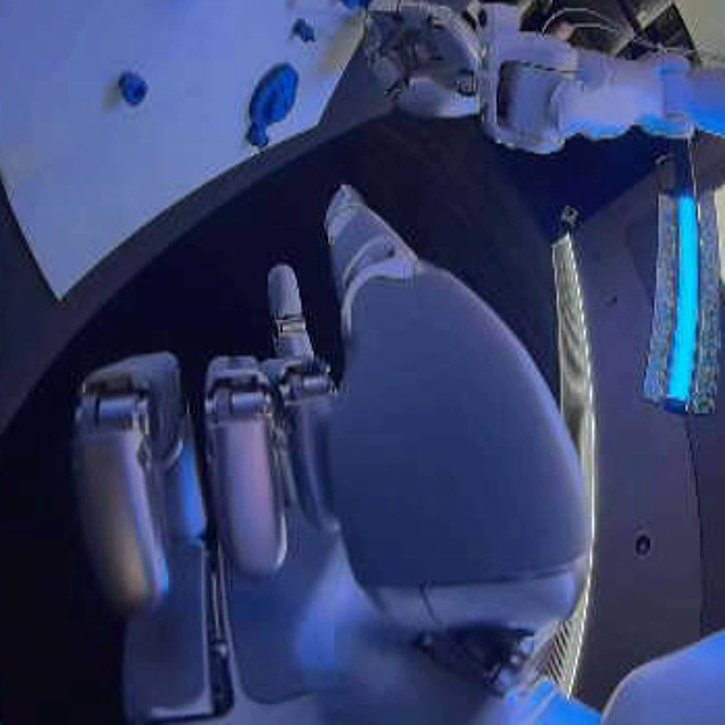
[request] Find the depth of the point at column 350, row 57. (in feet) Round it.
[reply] 1 ft
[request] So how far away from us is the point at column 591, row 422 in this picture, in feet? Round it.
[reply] 4 ft
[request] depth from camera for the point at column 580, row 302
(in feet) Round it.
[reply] 6 ft
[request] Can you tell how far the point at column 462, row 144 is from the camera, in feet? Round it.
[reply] 6 ft
